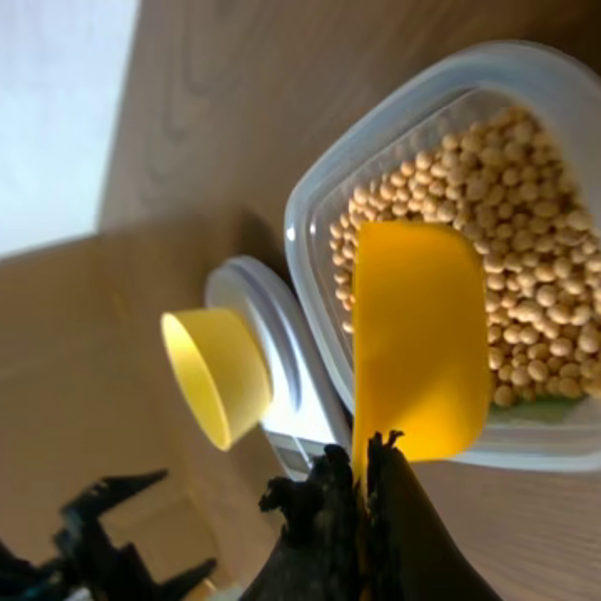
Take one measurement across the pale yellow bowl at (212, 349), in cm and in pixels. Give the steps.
Actual span ≈ 9.9 cm
Opposite edges: (195, 311), (247, 429)
Apparent span = √((247 − 195)² + (429 − 311)²) = 129 px
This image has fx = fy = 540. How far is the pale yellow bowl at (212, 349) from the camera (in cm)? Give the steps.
Distance = focal length × actual span / apparent span = 540 × 9.9 / 129 = 41.4 cm
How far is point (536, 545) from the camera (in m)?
0.284
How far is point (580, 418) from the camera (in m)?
0.152
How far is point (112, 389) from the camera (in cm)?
114.0
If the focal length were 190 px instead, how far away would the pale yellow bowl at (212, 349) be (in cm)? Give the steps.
Distance = focal length × actual span / apparent span = 190 × 9.9 / 129 = 14.6 cm
